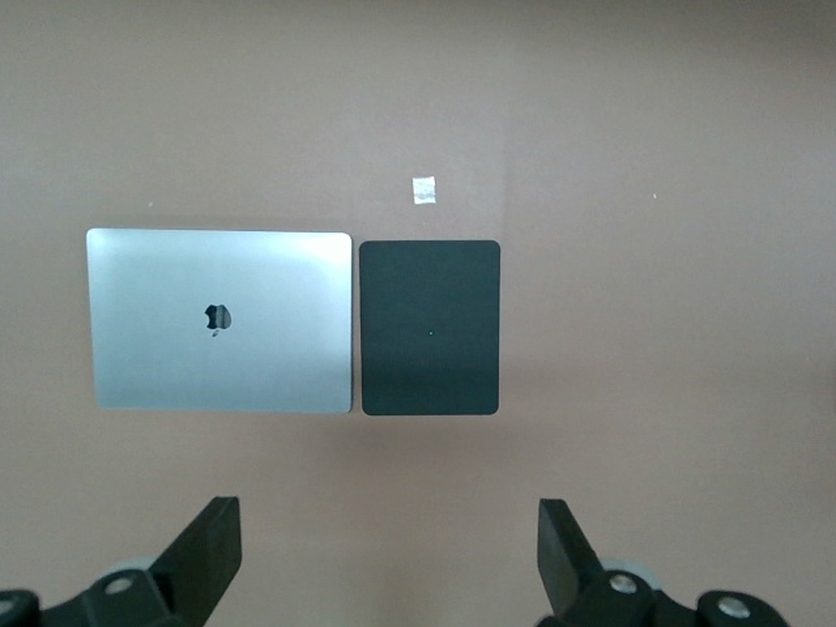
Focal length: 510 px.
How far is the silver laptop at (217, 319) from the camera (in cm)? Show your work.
True span ≈ 30.4 cm
Edges: (92, 318), (350, 322)
Apparent span = √((350 − 92)² + (322 − 318)²) = 258 px
Distance = focal length × true span ÷ apparent span = 510 × 30.4 ÷ 258 = 60.1 cm
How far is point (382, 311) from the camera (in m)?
0.59
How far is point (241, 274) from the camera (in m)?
0.58
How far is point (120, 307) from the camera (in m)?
0.59
